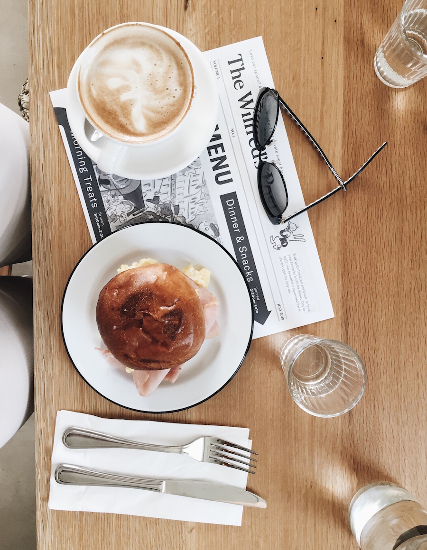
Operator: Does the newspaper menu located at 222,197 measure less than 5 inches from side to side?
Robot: No
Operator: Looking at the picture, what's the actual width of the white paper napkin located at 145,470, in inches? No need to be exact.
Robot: 4
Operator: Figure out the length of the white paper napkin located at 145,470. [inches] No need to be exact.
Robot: 8
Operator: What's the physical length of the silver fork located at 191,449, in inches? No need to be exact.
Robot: 8
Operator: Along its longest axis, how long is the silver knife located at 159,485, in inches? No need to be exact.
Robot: 8
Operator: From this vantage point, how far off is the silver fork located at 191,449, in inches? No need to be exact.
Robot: 21
